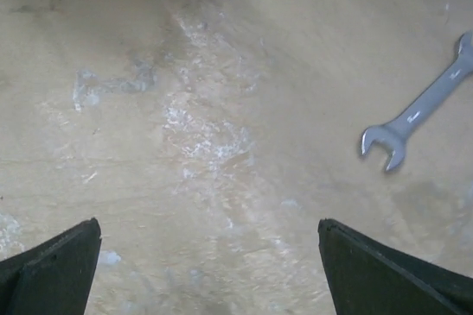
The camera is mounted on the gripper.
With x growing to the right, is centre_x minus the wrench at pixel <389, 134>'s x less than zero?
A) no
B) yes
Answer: B
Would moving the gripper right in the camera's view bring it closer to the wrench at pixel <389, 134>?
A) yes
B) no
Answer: A
